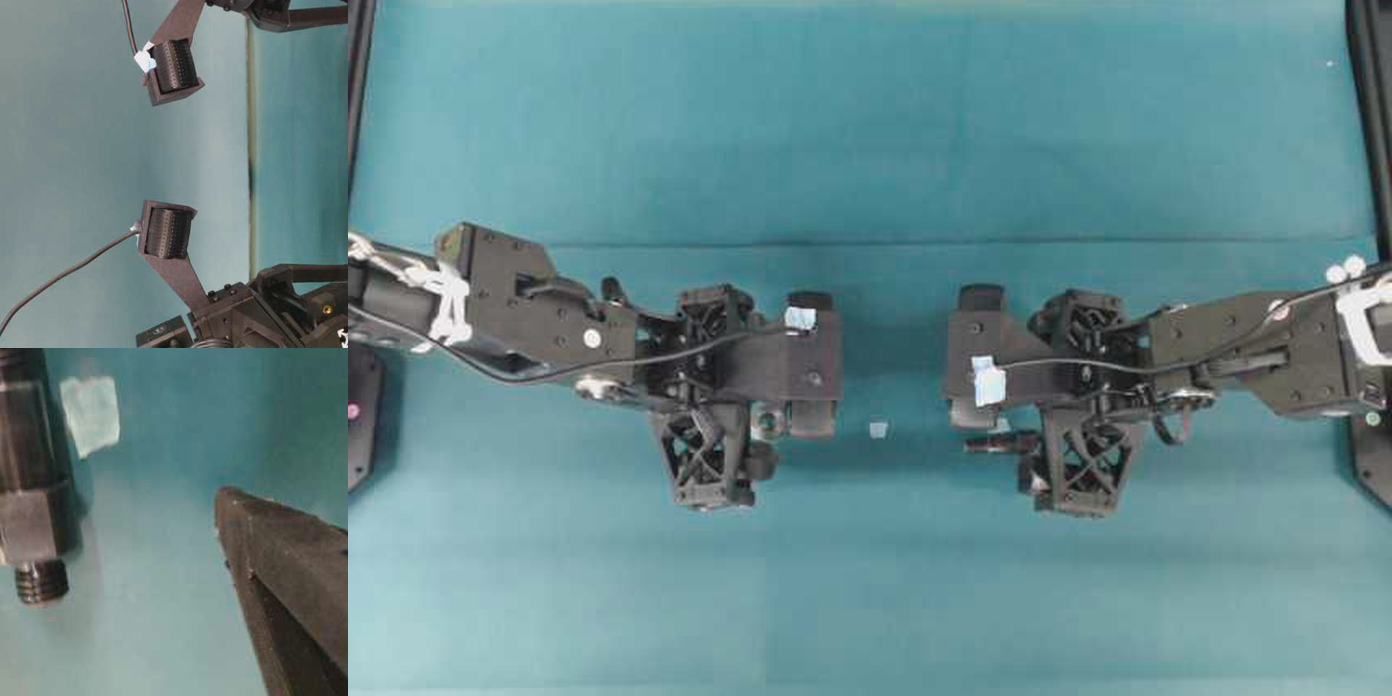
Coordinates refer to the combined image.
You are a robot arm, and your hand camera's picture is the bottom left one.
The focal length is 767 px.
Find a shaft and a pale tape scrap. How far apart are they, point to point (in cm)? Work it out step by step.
Shaft: at (18, 453), depth ≈ 14.4 cm
Pale tape scrap: at (91, 416), depth ≈ 15.3 cm
Gap in the image plane ≈ 1.6 cm
Depth gap = 15.3 - 14.4 = 0.9 cm
Total distance = √(gap in the image plane² + depth gap²) = √(1.6² + 0.9²) = 1.8 cm
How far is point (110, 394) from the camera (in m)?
0.150
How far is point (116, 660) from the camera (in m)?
0.169
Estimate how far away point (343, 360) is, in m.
0.150
